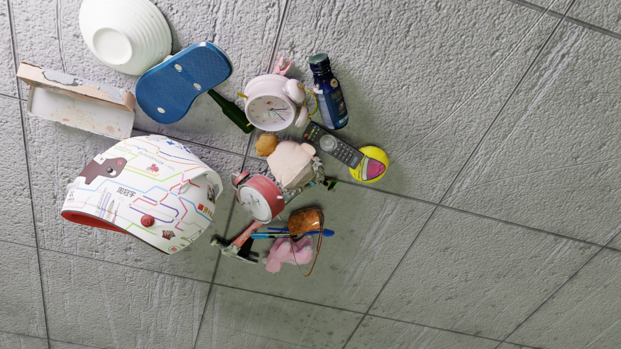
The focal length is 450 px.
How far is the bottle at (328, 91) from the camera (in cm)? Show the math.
Opposite edges: (315, 54), (340, 128)
Real size ≈ 16.0 cm
Size in the image = √((340 − 315)² + (128 − 54)²) = 78 px
Distance = focal length × real size ÷ size in the image = 450 × 16.0 ÷ 78 = 92.3 cm
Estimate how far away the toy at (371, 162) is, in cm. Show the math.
Opposite edges: (378, 147), (361, 182)
Real size ≈ 8.9 cm
Size in the image = √((378 − 361)² + (182 − 147)²) = 39 px
Distance = focal length × real size ÷ size in the image = 450 × 8.9 ÷ 39 = 102.7 cm
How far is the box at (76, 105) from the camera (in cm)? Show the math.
Opposite edges: (16, 75), (134, 108)
Real size ≈ 25.3 cm
Size in the image = √((134 − 16)² + (108 − 75)²) = 123 px
Distance = focal length × real size ÷ size in the image = 450 × 25.3 ÷ 123 = 92.6 cm
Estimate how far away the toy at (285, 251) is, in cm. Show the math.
Opposite edges: (263, 260), (313, 245)
Real size ≈ 14.3 cm
Size in the image = √((313 − 263)² + (260 − 245)²) = 52 px
Distance = focal length × real size ÷ size in the image = 450 × 14.3 ÷ 52 = 123.8 cm
